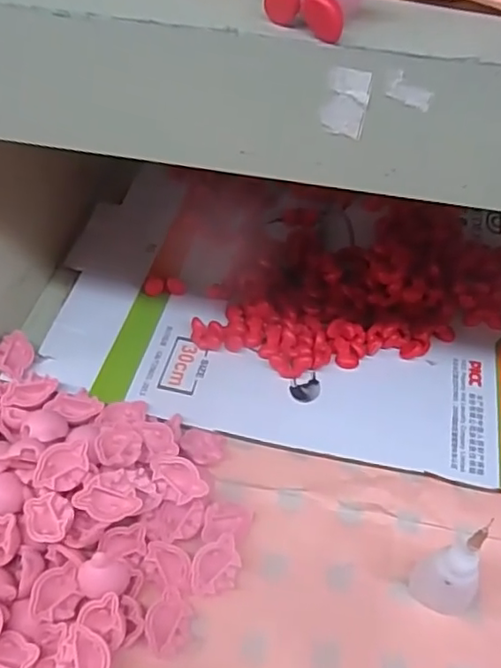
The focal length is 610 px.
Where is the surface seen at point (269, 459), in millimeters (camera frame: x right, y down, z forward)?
(13, 87, 414)

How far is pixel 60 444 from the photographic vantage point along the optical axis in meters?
0.37

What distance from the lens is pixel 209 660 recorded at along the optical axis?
34.1cm

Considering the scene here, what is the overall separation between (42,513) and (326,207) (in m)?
0.35

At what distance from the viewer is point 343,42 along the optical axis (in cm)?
21.9

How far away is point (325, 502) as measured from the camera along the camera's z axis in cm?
39.3

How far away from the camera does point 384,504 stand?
1.307 ft

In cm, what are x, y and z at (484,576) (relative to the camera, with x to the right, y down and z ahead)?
(14.6, 15.1, 37.1)

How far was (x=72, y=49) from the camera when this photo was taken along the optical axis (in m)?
0.24

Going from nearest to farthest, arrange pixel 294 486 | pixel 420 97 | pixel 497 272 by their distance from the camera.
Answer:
pixel 420 97, pixel 294 486, pixel 497 272

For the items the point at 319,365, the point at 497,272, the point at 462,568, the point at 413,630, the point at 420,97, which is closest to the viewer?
the point at 420,97

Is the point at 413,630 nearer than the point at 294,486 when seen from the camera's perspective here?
Yes

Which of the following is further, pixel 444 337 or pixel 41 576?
pixel 444 337

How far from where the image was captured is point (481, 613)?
1.175 feet

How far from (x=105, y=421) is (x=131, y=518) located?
6.8 centimetres

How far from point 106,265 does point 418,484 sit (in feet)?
0.99

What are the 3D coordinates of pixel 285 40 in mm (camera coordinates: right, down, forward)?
(13, -106, 222)

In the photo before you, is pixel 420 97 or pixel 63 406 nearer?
pixel 420 97

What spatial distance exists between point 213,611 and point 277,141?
0.874ft

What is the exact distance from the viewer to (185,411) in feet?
1.39

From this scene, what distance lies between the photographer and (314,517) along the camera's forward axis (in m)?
0.39

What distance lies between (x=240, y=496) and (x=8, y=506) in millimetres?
143

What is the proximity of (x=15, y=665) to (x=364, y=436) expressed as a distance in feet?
0.83
